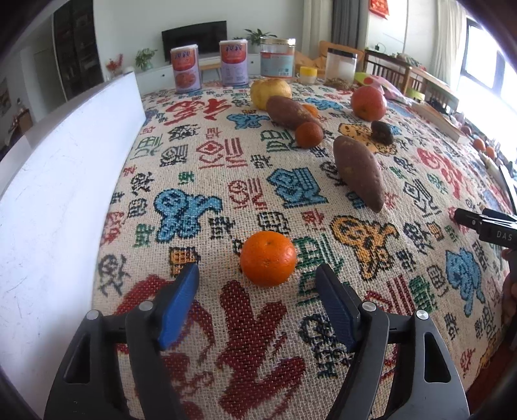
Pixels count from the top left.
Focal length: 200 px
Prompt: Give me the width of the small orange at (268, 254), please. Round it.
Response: Something like 3 cm.

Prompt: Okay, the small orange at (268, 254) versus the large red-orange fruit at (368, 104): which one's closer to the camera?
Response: Going with the small orange.

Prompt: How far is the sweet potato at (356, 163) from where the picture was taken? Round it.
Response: Roughly 15 cm from the viewpoint.

